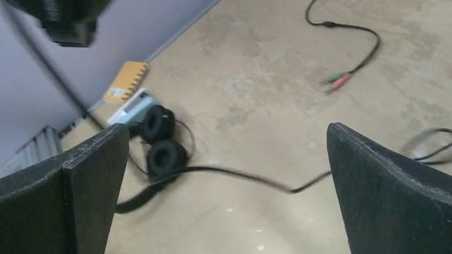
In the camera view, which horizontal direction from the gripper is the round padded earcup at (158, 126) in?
Left.
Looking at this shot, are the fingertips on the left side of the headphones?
No.
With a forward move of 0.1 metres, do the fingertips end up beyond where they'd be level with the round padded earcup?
No.
